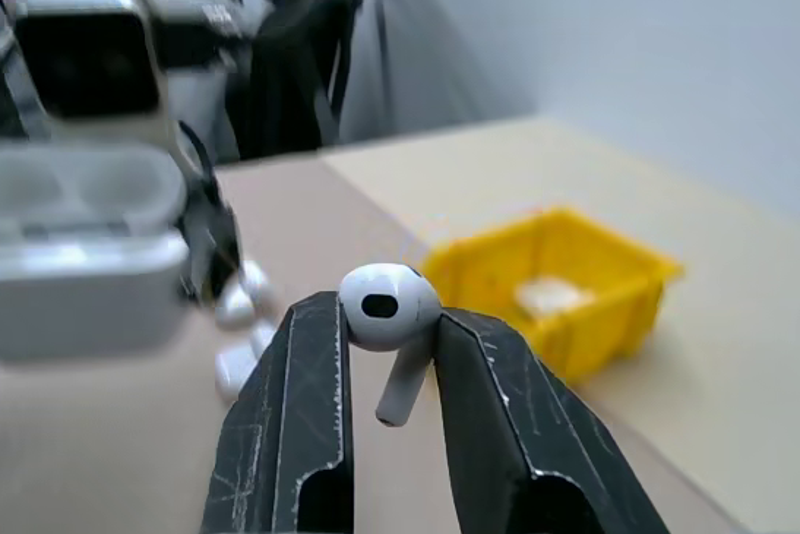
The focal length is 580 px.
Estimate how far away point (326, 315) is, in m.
0.086
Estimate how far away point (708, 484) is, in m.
0.322
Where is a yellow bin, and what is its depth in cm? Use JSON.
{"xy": [480, 272], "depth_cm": 43.4}
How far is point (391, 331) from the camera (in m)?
0.095
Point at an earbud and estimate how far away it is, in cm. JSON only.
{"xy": [392, 306], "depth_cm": 9.6}
